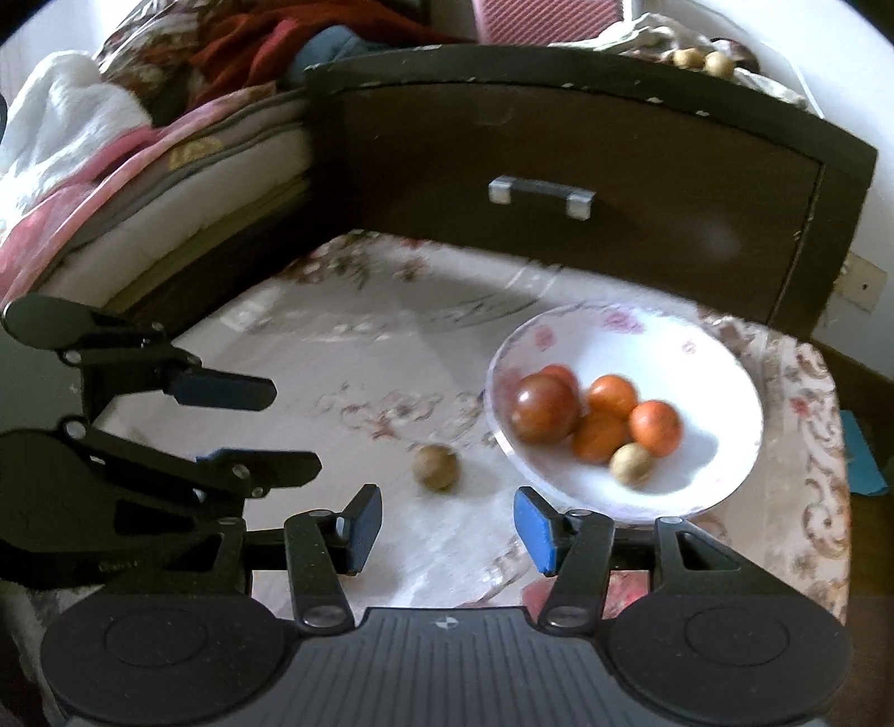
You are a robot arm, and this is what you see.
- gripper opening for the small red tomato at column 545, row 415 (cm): 3.6
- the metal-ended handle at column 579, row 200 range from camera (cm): 30.3
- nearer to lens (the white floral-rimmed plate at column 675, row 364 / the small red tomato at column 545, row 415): small red tomato
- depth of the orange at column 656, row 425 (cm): 21.8
